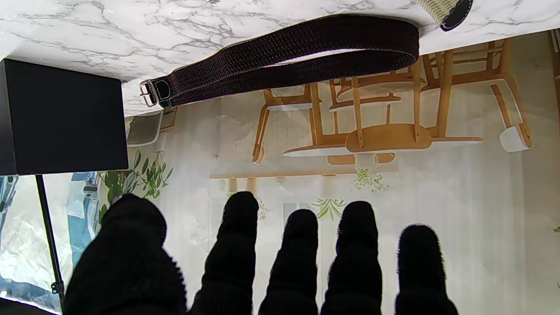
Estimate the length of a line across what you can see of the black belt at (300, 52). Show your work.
True size ≈ 35.7 cm
Edge pixels: (165, 75), (418, 33)
Size in pixels = √((418 - 165)² + (75 - 33)²) = 256 px
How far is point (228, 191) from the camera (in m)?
0.783
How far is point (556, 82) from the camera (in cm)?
54.4
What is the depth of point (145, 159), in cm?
95.4
